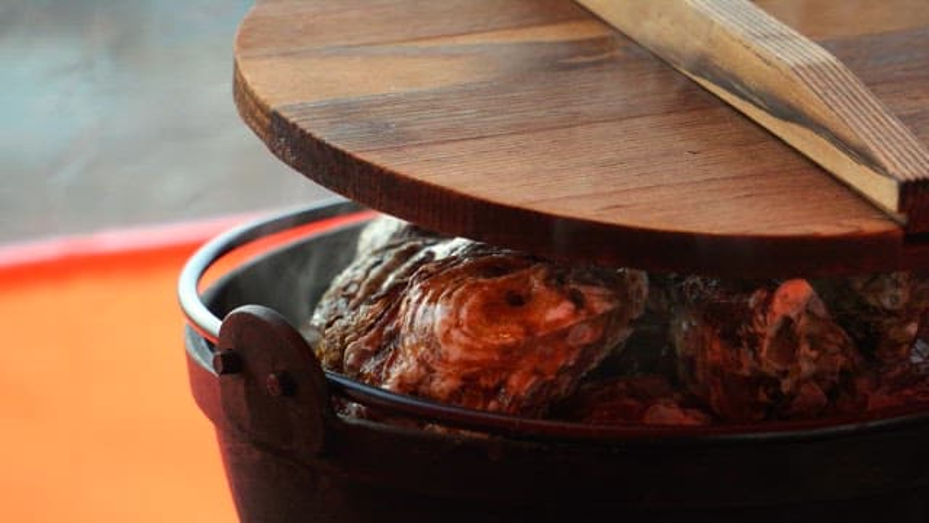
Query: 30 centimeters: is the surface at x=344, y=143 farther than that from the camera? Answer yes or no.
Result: yes
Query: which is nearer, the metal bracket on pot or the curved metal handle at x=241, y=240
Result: metal bracket on pot
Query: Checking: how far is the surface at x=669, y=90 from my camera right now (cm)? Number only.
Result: 64.7
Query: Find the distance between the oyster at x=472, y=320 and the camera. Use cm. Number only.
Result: 62.6
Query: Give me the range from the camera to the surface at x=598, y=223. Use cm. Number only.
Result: 56.6
